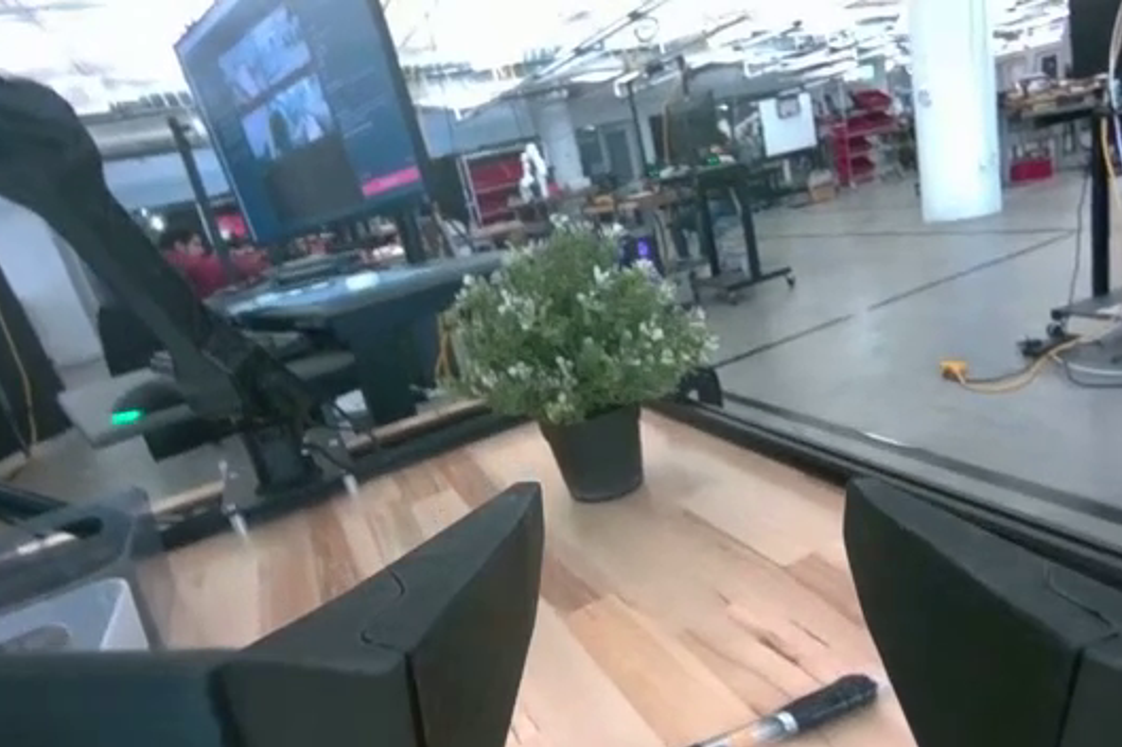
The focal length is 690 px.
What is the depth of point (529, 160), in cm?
473.2
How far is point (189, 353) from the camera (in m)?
0.610
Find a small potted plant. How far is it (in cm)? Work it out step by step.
Location: (580, 342)
Opposite edges: (525, 414), (650, 270)
Apparent size = √((650 - 525)² + (414 - 270)²) = 191 px
Actual size ≈ 14.3 cm
Distance = focal length · actual size / apparent size = 690 · 14.3 / 191 = 51.7 cm
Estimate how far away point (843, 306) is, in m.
4.292
